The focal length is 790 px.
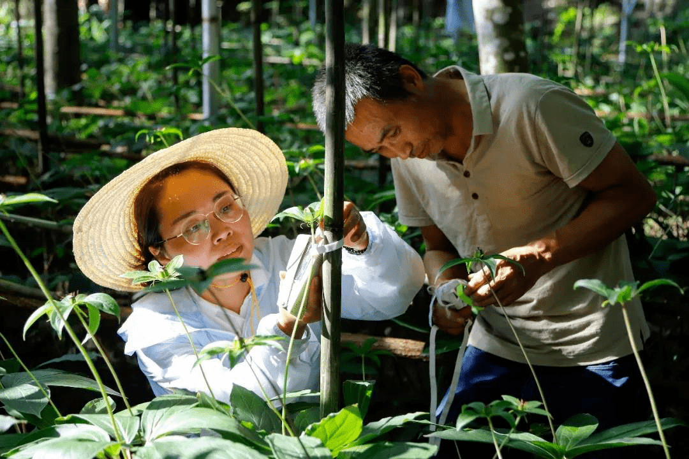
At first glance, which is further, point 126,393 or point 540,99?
point 126,393

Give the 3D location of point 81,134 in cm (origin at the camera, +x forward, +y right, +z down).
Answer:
(446, -148, -54)

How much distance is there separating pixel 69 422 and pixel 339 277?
463mm

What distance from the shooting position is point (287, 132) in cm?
400

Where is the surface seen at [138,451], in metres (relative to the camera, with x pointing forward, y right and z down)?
(0.98, -0.26, 0.28)

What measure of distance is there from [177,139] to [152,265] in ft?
7.17

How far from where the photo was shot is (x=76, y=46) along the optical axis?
6.06 meters

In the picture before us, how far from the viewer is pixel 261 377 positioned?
57.6 inches

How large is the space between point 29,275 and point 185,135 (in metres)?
0.87

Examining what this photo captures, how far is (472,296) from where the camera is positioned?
164 centimetres

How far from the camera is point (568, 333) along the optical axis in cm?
194

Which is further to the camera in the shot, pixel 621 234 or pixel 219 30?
pixel 219 30

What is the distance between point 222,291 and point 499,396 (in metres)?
0.81

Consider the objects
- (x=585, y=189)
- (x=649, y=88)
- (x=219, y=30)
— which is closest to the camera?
(x=585, y=189)

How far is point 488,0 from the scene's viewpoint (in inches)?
109

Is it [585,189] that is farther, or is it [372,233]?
[585,189]

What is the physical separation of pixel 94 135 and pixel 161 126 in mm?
1738

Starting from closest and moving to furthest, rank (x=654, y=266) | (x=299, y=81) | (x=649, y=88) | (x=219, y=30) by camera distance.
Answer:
(x=654, y=266) < (x=219, y=30) < (x=649, y=88) < (x=299, y=81)

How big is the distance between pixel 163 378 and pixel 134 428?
46 cm

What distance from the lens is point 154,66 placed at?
8219mm

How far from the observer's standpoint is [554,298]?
194cm

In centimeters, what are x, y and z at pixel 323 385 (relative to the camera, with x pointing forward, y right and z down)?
(117, -3, 23)

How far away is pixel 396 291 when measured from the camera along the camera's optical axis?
1660mm
